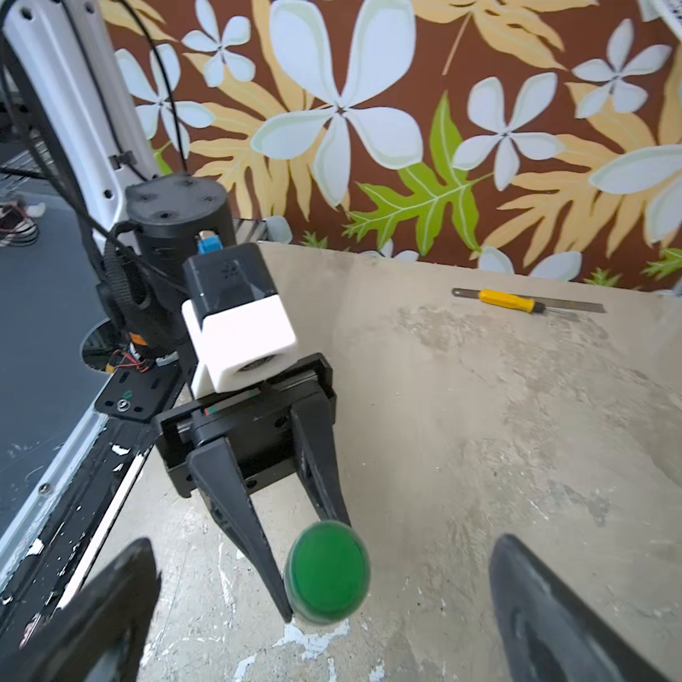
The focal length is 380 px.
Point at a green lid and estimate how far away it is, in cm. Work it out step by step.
Position in the image: (329, 557)
Edge pixels: (286, 572), (369, 572)
Size in pixels = 369 − 286 = 83 px
Real size ≈ 3.3 cm
Depth = focal length × real size ÷ size in pixels = 380 × 3.3 ÷ 83 = 15.1 cm
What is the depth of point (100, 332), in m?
0.514
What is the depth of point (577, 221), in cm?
59.8
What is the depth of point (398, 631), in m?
0.310
